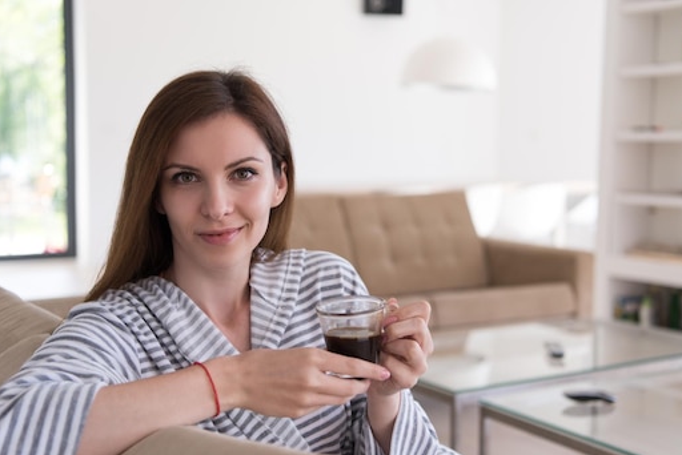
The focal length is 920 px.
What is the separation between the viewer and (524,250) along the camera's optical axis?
4.59 metres

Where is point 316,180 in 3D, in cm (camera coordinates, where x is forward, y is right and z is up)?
(792, -21, 41)

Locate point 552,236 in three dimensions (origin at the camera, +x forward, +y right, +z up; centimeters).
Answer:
(767, 176, -7)

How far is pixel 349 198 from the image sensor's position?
14.7 ft

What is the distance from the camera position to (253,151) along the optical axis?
1.27 m

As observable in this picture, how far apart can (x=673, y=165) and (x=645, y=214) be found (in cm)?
30

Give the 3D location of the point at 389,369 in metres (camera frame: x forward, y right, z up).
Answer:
(1.16, 0.06, -0.18)

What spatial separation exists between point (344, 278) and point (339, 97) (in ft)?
22.1

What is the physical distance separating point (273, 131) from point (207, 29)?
20.7ft

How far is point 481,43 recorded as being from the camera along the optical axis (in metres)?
8.84

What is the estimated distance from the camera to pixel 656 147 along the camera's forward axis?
4.77 metres

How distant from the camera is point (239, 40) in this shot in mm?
7535

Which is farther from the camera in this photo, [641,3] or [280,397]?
[641,3]

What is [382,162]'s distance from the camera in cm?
836

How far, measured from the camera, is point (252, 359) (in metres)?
1.01

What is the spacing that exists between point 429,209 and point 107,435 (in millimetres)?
3878

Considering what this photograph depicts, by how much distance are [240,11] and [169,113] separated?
6.53 meters

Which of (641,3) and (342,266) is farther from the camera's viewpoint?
(641,3)

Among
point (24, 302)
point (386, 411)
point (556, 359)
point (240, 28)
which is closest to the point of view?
point (386, 411)

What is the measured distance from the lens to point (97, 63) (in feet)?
22.8

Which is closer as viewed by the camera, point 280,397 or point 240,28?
point 280,397

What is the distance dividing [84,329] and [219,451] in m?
0.41

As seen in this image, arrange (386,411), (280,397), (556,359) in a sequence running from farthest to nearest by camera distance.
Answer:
1. (556,359)
2. (386,411)
3. (280,397)
